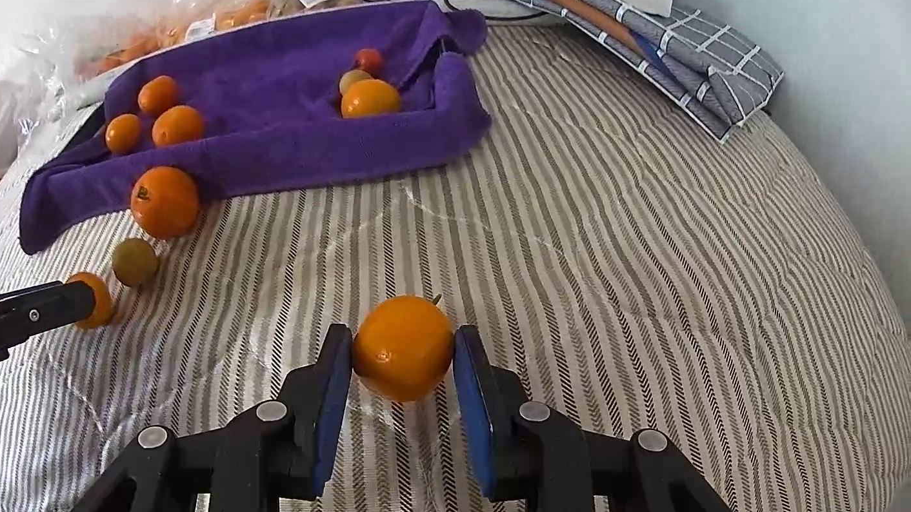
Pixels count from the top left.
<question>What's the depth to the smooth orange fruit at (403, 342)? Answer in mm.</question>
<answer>110 millimeters</answer>
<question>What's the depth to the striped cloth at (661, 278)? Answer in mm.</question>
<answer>157 millimeters</answer>
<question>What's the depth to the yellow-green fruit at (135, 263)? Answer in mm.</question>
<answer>179 millimeters</answer>
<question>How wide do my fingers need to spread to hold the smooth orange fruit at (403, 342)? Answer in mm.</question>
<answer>29 millimeters</answer>
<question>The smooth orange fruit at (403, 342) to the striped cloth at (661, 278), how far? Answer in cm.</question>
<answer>13.0 centimeters</answer>
